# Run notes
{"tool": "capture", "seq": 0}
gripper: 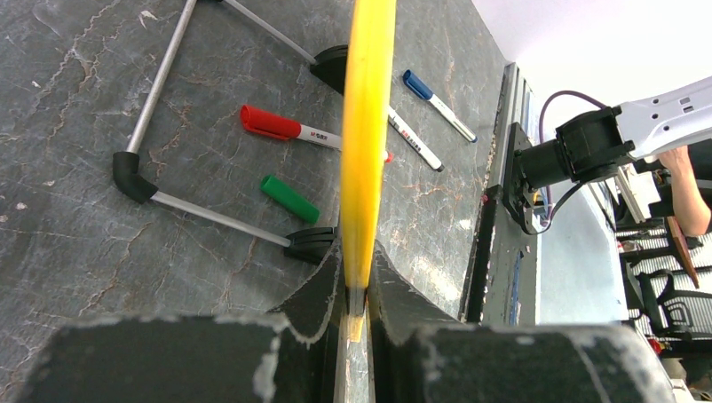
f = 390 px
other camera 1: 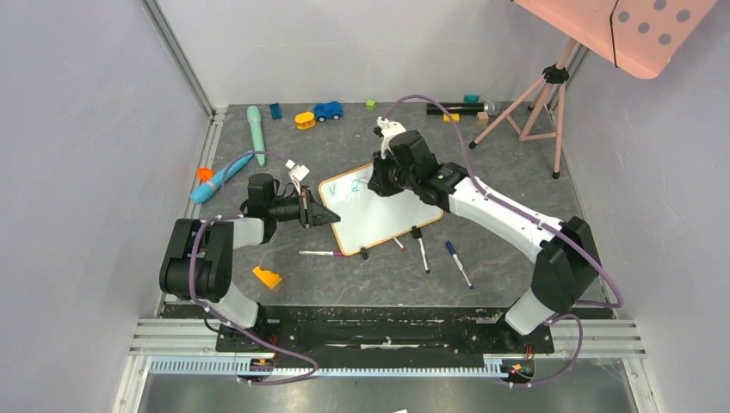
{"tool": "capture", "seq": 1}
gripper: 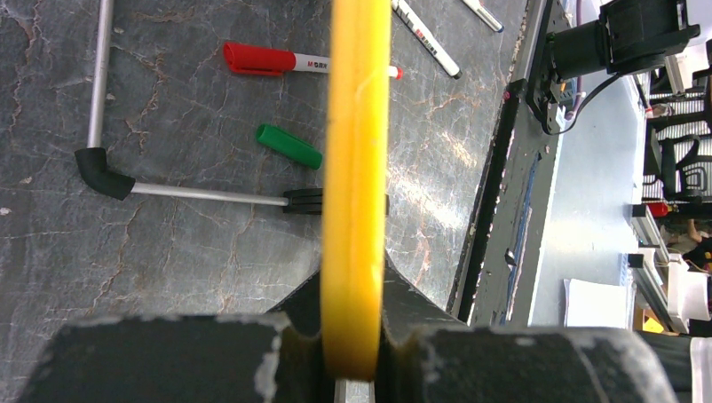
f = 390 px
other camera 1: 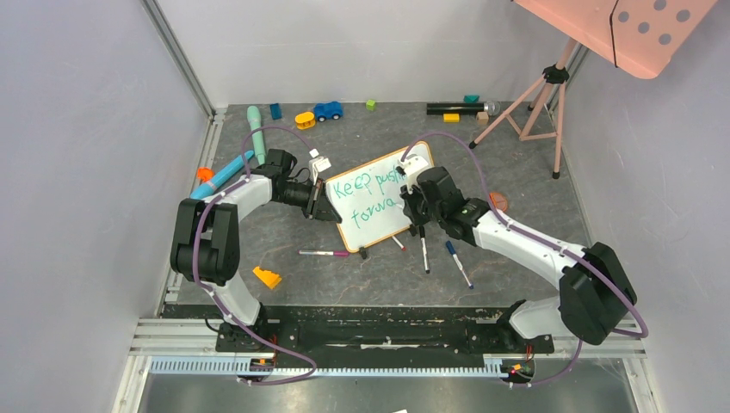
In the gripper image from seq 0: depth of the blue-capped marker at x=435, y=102 433mm
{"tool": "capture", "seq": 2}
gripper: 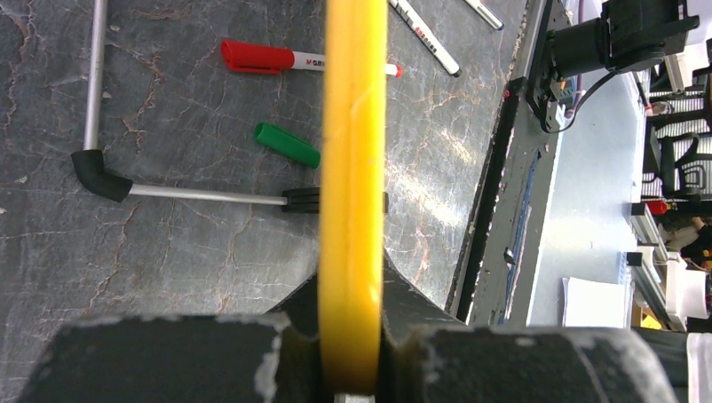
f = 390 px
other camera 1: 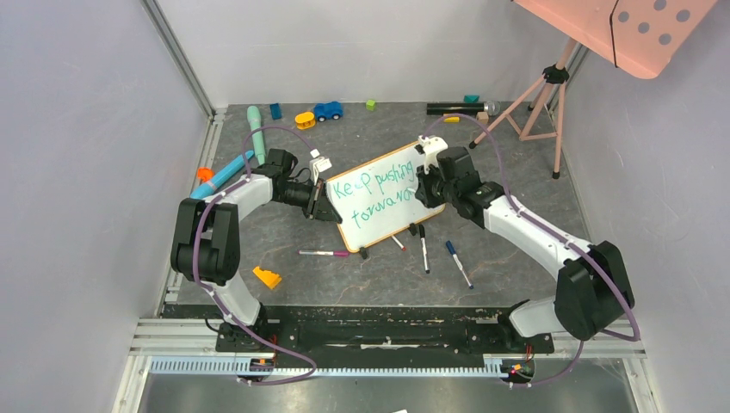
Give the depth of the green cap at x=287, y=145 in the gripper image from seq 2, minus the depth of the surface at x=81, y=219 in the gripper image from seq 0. 57mm
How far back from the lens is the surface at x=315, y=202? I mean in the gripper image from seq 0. 267mm
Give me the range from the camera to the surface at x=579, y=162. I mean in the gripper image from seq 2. 587mm
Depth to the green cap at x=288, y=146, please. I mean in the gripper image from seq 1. 226mm
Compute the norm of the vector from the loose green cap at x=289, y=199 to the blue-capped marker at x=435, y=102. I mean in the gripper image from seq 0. 256mm
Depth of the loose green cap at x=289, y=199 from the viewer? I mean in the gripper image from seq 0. 243mm
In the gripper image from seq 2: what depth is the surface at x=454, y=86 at 360mm
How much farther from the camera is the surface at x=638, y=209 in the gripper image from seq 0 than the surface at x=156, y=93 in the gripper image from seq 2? 1169mm
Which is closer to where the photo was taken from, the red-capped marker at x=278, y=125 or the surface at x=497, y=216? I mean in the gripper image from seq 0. the red-capped marker at x=278, y=125
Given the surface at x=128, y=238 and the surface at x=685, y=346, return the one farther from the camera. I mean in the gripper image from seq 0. the surface at x=685, y=346
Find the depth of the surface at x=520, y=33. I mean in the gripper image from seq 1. 472mm
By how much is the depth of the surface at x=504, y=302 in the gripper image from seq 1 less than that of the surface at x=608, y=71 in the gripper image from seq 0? 331mm
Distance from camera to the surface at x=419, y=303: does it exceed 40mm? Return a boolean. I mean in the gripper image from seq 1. true
